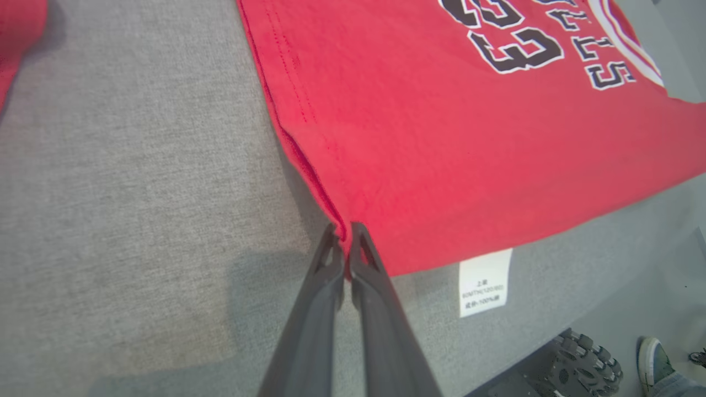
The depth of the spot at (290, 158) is 13.5 cm.
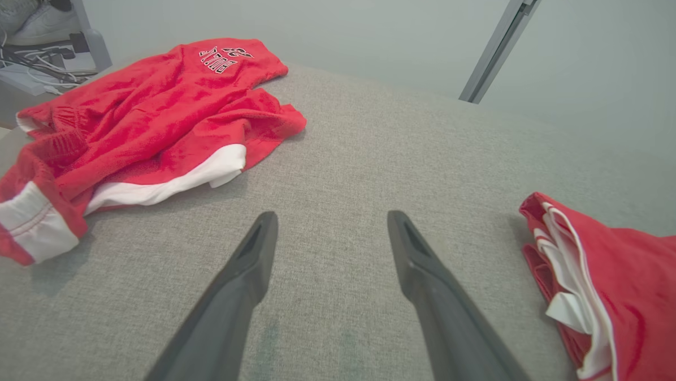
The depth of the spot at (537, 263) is 21.5 cm.
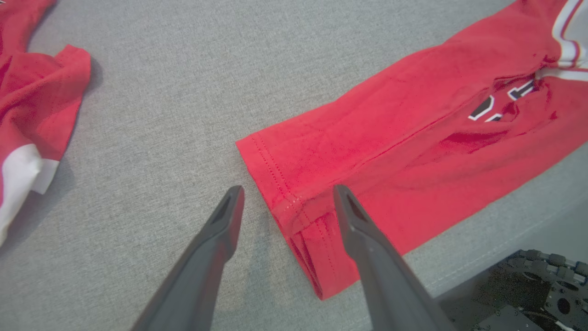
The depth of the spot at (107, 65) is 18.5 cm.
